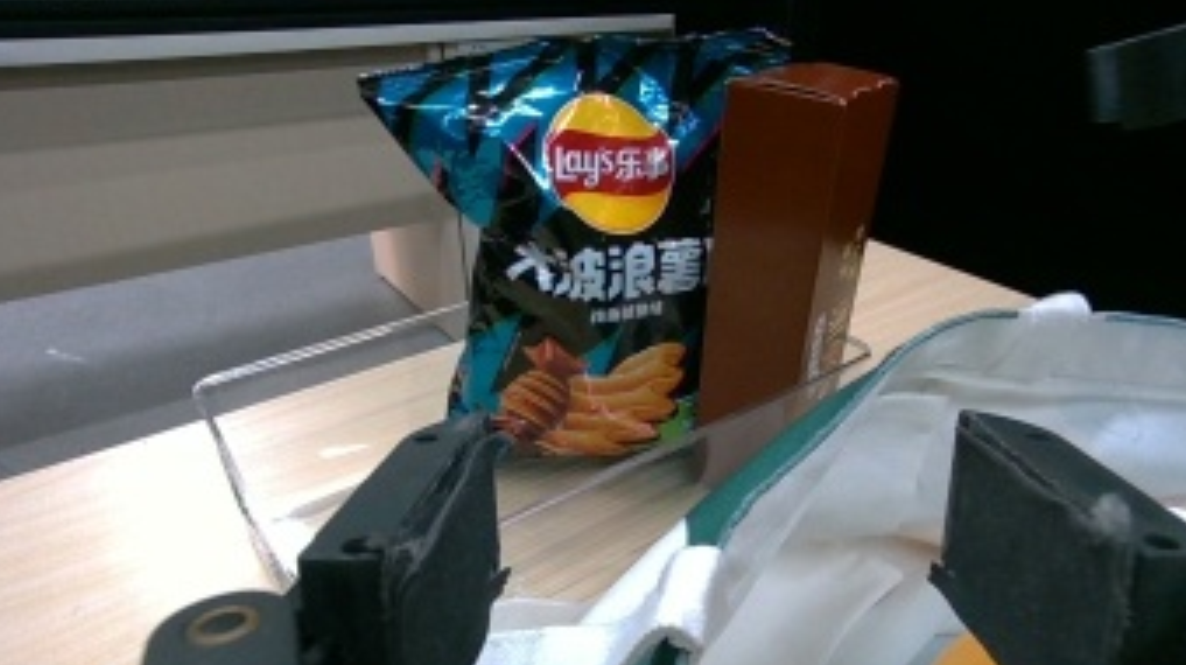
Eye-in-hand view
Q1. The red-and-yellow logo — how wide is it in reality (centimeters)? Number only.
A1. 5.5

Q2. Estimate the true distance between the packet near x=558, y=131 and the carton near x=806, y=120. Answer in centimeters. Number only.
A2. 9.6

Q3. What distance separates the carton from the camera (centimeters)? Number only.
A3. 26.6

